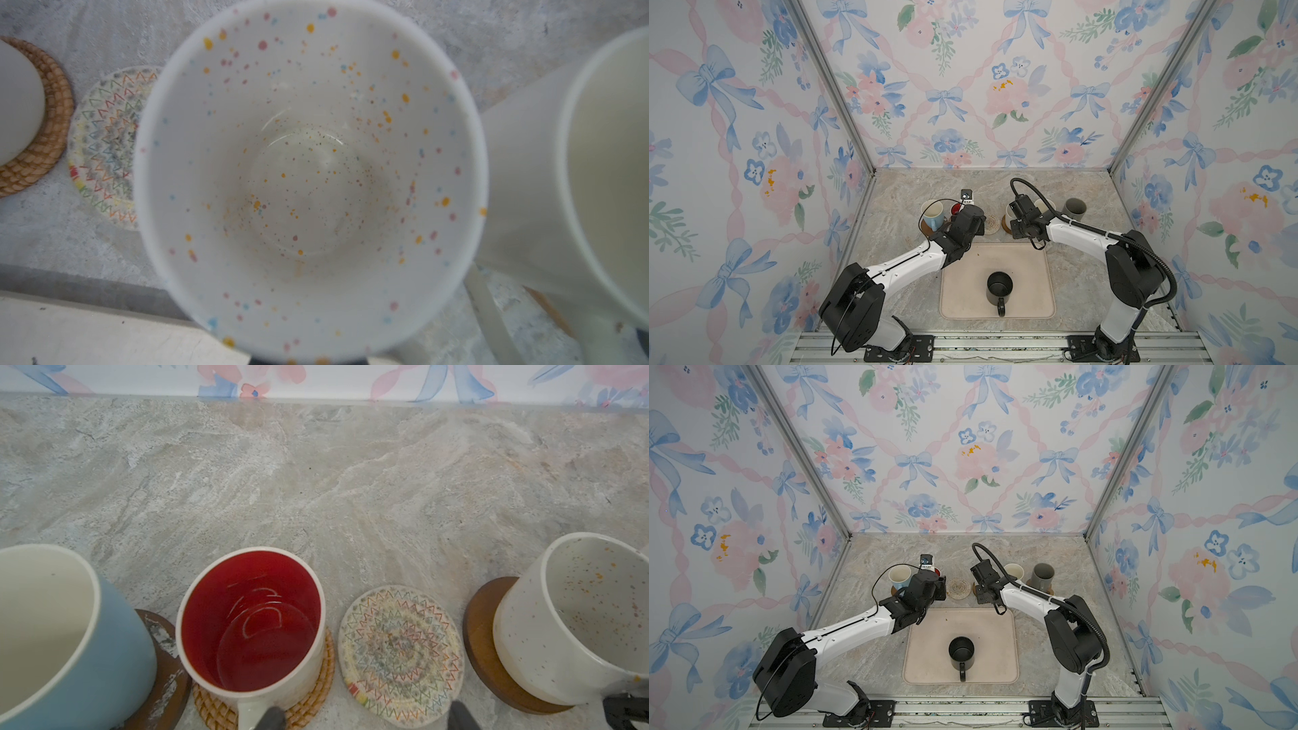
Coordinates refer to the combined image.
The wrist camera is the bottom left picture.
- The light blue cup located at [11, 634] vs. the bare cream woven coaster located at [401, 654] — which is nearer the gripper?
= bare cream woven coaster
- Should the TCP slide left or right to align with the brown disc located at [150, 721]?
= left
- Work out how far the gripper fingertips are from the speckled white cup located at [586, 619]. [mm]
= 252
- Does the TCP fall short of the brown disc located at [150, 721] after 57 mm along its heading? (yes/no)
= Yes.
